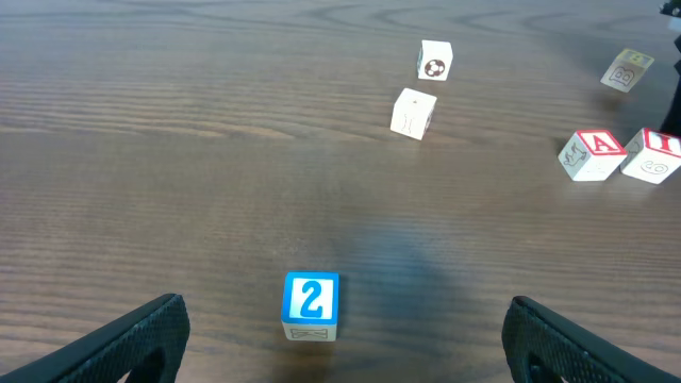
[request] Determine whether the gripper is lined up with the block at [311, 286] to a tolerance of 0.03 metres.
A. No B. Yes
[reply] A. No
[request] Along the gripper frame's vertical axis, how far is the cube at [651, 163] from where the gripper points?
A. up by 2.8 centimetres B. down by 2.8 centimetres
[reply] B. down by 2.8 centimetres
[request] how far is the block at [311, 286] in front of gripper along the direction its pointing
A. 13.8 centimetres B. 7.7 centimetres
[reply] B. 7.7 centimetres
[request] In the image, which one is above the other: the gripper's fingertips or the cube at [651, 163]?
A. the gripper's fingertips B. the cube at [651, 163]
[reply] B. the cube at [651, 163]
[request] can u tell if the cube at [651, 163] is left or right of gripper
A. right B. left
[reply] A. right
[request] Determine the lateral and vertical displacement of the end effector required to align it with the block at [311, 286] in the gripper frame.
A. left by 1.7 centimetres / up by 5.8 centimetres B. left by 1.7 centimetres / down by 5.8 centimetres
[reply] B. left by 1.7 centimetres / down by 5.8 centimetres
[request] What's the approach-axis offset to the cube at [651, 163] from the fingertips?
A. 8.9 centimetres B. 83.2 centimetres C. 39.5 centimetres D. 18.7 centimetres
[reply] D. 18.7 centimetres
